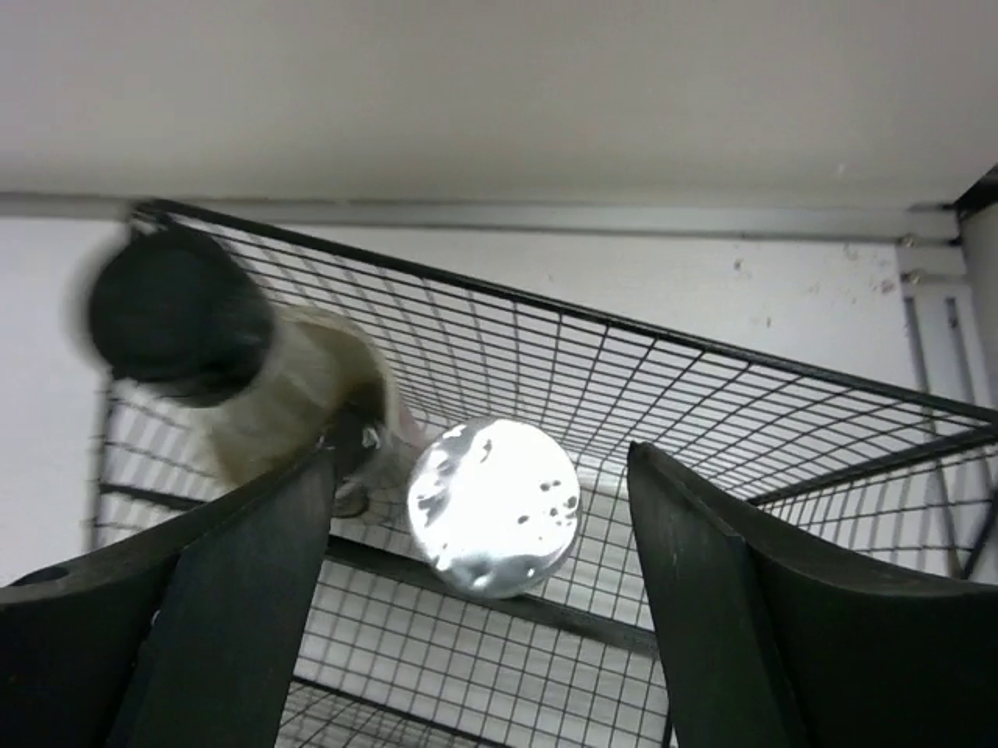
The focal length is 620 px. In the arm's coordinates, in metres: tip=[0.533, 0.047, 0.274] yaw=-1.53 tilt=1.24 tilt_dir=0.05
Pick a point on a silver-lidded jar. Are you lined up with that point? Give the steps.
Silver-lidded jar: at (493, 499)
Going straight down, the gripper lands at: (489, 498)
Gap right in the picture ~ 0.001 m
Gap up in the picture ~ 0.000 m
Picture right, in the arm's axes = (cos(yaw), sin(yaw)) = (cos(-1.53), sin(-1.53)) = (0.041, -0.999)
Picture up, in the arm's axes = (-sin(yaw), cos(yaw)) = (0.999, 0.041)
Move = gap right * picture right + gap up * picture up = 0.001 * (0.041, -0.999) + 0.000 * (0.999, 0.041) = (0.000, -0.001) m
Target = tip + move = (0.533, 0.047) + (0.000, -0.001) = (0.533, 0.046) m
Distance to move = sqrt(0.000**2 + (-0.001)**2) = 0.001 m
Lined up (within 0.02 m)? 0.001 < 0.02, so yes
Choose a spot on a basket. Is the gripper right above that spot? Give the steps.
Basket: at (875, 466)
Going straight down, the gripper lands at: (489, 498)
Gap right in the picture ~ 0.135 m
Gap up in the picture ~ 0.011 m
Picture right, in the arm's axes = (cos(yaw), sin(yaw)) = (cos(-1.53), sin(-1.53)) = (0.041, -0.999)
Picture up, in the arm's axes = (-sin(yaw), cos(yaw)) = (0.999, 0.041)
Move = gap right * picture right + gap up * picture up = 0.135 * (0.041, -0.999) + 0.011 * (0.999, 0.041) = (0.017, -0.134) m
Target = tip + move = (0.533, 0.047) + (0.017, -0.134) = (0.550, -0.087) m
Distance to move = sqrt(0.017**2 + (-0.134)**2) = 0.135 m
Lined up (within 0.02 m)? 0.135 >= 0.02, so no
